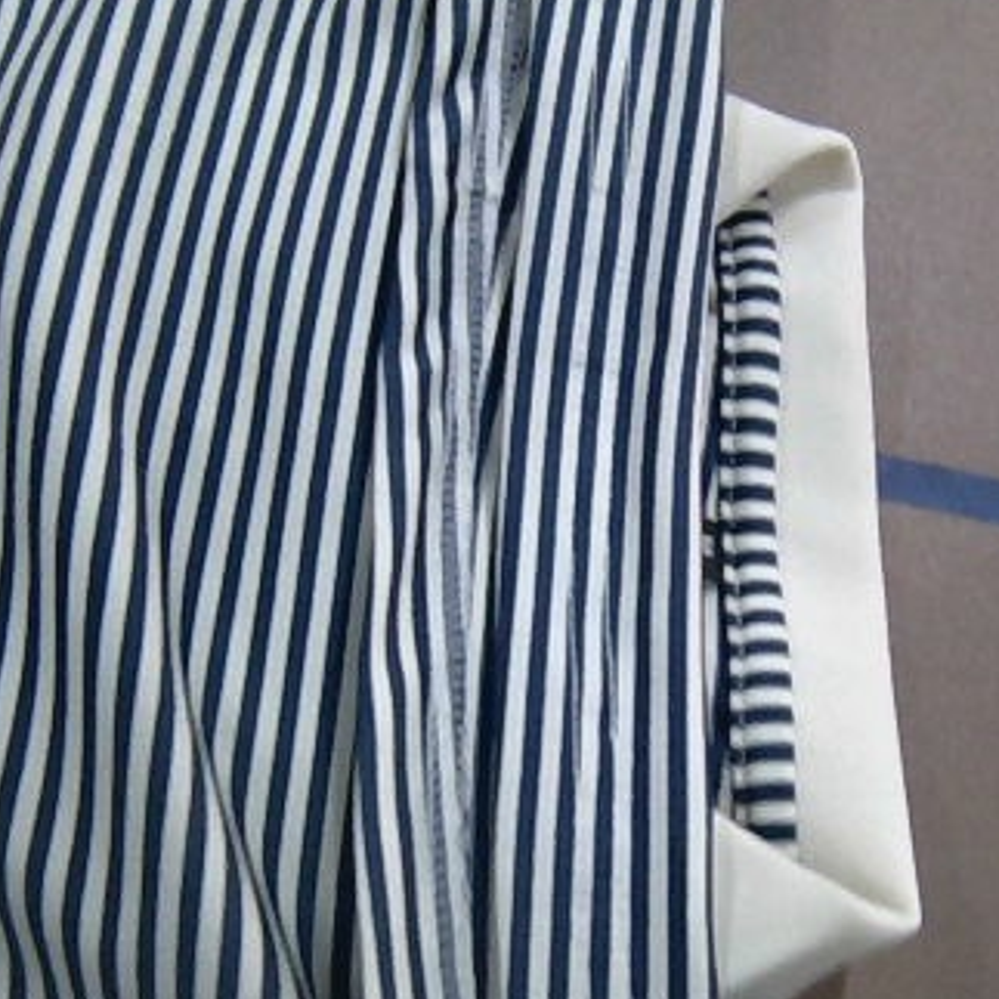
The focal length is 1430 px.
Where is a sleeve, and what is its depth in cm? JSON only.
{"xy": [814, 845], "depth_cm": 23.6}
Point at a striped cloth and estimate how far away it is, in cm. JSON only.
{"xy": [174, 397], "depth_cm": 24.6}
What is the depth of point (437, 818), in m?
0.227
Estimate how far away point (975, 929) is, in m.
0.254
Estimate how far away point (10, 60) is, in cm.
26.7
